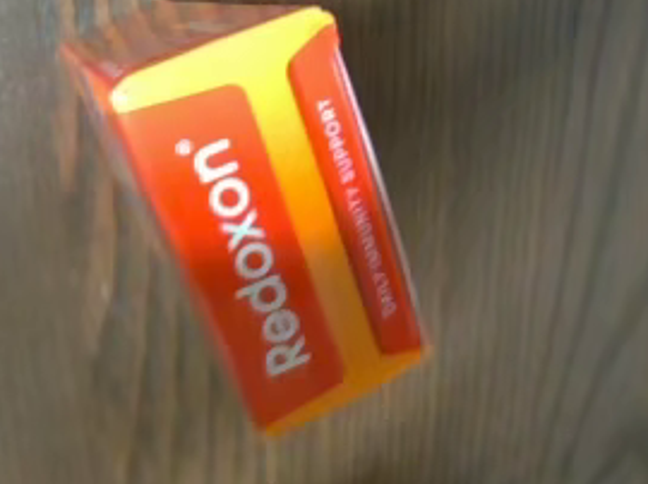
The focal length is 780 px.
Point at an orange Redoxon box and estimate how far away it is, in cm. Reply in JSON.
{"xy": [214, 87], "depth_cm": 11.9}
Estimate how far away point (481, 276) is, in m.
0.321
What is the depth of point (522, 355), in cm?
34.2
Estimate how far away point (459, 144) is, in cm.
29.6
